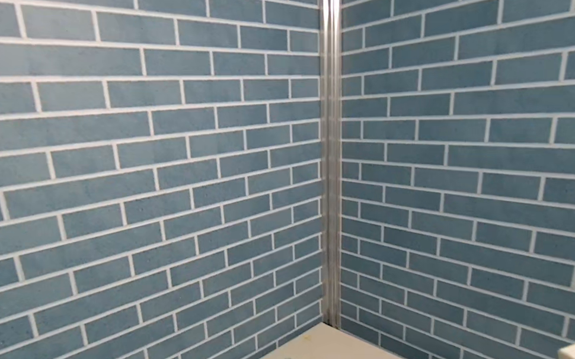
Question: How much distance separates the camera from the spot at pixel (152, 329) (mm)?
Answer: 667 mm

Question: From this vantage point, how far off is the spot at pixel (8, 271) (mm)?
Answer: 509 mm

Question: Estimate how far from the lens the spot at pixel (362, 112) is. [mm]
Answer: 875 mm

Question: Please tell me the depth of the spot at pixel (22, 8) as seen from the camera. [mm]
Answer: 514 mm

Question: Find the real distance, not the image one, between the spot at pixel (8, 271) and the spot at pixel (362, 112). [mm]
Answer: 690 mm

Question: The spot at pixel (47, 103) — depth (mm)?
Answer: 537 mm

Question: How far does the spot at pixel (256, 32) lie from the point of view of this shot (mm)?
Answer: 778 mm

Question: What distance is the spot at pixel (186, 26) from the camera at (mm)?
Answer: 673 mm

